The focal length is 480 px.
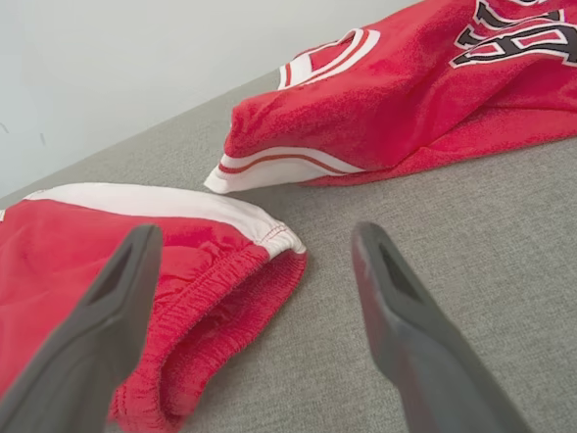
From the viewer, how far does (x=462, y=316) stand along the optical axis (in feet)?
0.619

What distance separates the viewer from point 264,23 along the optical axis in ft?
1.864

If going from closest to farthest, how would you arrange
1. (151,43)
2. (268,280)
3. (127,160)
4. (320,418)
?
(320,418), (268,280), (127,160), (151,43)

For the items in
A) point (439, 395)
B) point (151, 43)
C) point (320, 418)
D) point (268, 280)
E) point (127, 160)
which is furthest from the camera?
point (151, 43)

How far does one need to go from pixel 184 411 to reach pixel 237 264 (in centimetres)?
6.6

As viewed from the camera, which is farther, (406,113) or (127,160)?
(127,160)

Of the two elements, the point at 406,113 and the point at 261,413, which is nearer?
the point at 261,413

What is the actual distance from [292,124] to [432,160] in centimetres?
8.0

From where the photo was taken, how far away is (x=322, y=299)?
223 millimetres

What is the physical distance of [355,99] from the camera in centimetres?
22.9

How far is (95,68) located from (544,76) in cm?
50.6

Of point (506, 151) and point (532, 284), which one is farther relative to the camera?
point (506, 151)

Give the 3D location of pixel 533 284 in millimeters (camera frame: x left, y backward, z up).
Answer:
(-93, -186, -26)

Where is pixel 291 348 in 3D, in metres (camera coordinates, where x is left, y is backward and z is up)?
(-0.001, -0.211, -0.058)

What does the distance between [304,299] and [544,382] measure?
103 mm

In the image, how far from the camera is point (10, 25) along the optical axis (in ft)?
1.787

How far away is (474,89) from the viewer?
24.9cm

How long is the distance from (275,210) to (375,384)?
125 mm

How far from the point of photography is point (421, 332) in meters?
0.082

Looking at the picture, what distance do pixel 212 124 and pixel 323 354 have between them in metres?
0.288

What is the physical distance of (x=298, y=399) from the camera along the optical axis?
193 mm

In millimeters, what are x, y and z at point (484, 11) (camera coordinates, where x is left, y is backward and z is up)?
(-108, -269, 113)

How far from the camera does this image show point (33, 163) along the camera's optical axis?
0.635 meters
